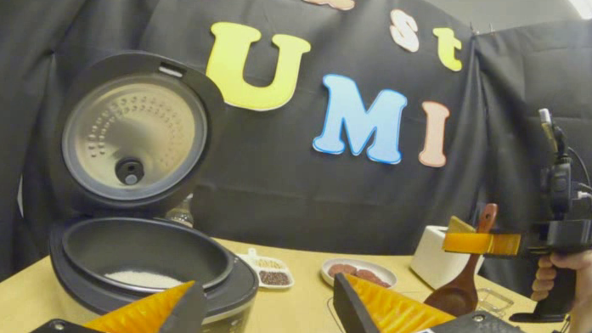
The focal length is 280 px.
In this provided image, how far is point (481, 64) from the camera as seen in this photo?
122.1 centimetres

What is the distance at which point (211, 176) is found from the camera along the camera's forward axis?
31.78 inches

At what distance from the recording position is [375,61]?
1.00 m

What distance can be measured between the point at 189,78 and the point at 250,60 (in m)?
0.59

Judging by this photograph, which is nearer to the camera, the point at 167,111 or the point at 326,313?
the point at 167,111

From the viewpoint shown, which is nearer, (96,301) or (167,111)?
(96,301)

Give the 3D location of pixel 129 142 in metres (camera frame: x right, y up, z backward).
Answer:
(-0.239, 0.036, -0.336)

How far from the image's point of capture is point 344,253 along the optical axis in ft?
3.22

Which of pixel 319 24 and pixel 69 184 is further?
pixel 319 24

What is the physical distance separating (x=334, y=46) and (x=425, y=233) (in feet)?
2.73

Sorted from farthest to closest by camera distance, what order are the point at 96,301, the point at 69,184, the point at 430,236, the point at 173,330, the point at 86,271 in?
the point at 430,236 → the point at 69,184 → the point at 86,271 → the point at 96,301 → the point at 173,330

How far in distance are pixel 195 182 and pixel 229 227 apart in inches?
17.19

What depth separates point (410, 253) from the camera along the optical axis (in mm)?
1102

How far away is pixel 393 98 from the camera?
3.338 feet

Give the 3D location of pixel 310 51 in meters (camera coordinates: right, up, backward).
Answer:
(0.061, 0.476, -0.911)

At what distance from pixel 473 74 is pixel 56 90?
1.92 meters

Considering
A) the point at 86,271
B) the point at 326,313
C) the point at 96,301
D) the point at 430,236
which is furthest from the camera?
the point at 430,236

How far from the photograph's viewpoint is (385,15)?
1016 millimetres

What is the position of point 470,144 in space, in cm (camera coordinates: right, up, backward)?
(91.5, 10.8, -120.3)

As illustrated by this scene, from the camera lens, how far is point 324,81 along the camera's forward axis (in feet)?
3.03

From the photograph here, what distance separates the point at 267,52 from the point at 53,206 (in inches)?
37.97

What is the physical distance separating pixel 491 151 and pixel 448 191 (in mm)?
396

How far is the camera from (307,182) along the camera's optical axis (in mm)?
913
